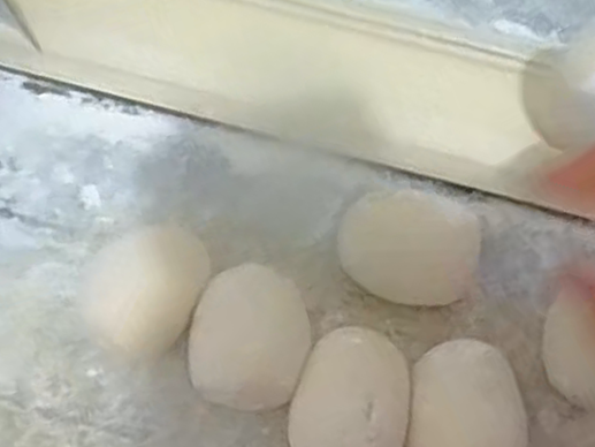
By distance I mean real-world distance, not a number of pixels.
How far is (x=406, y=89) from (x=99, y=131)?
6.25 inches

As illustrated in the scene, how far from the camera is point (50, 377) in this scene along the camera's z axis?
15.88 inches

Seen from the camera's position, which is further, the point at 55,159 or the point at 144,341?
the point at 55,159

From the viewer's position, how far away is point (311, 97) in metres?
0.43

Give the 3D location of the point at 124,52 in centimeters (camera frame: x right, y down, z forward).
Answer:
(-9.0, -8.9, 44.1)

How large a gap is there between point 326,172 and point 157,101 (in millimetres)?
95

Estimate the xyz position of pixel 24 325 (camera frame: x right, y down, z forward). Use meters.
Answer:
(-0.129, 0.048, 0.409)

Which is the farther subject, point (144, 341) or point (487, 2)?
point (487, 2)

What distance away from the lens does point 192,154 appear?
42.9 centimetres

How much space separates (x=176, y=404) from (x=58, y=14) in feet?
0.69

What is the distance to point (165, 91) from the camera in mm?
435

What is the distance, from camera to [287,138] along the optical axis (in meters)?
0.42

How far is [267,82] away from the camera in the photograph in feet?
1.41

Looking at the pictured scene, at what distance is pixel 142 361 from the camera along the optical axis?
1.239 ft

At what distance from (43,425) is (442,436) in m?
0.18

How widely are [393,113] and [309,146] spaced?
46 mm

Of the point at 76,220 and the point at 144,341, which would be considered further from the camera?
the point at 76,220

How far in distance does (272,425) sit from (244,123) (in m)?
0.15

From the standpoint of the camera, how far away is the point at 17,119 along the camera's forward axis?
1.430 ft

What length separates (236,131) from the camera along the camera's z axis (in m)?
0.43

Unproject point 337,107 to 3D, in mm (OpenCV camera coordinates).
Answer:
(21, -59, 425)
